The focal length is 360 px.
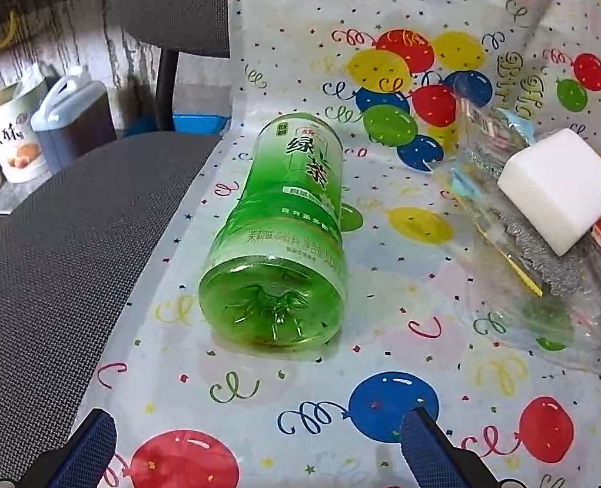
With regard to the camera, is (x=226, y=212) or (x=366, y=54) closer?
(x=226, y=212)

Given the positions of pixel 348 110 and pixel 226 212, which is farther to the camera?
pixel 348 110

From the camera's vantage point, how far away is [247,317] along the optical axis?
0.532ft

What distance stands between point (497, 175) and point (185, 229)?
23.2 centimetres

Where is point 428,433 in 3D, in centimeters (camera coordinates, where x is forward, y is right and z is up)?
(8.9, 3.9, -5.2)

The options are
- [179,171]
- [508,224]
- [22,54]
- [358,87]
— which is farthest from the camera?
[22,54]

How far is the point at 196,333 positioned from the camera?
18.0cm

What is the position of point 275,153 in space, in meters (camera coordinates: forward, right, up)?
(0.210, -0.014, 0.054)

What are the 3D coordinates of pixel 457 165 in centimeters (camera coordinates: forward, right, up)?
(25.6, 12.0, 6.3)

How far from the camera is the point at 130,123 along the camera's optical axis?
0.95 m

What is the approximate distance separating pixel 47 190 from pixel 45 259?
90 millimetres

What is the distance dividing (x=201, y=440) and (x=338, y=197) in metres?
0.15

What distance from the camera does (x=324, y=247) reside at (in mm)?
153

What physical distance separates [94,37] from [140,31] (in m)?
0.68

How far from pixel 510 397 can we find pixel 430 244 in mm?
119

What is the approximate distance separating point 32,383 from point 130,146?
242 mm

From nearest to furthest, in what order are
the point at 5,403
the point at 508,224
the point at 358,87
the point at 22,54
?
the point at 5,403
the point at 508,224
the point at 358,87
the point at 22,54

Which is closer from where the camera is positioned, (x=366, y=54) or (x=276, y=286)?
(x=276, y=286)

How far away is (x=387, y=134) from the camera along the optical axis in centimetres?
34.5

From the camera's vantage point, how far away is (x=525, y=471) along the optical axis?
13.2cm

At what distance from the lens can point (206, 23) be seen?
0.29 m

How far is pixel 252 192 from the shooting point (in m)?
0.18

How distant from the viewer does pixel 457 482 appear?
0.07 meters
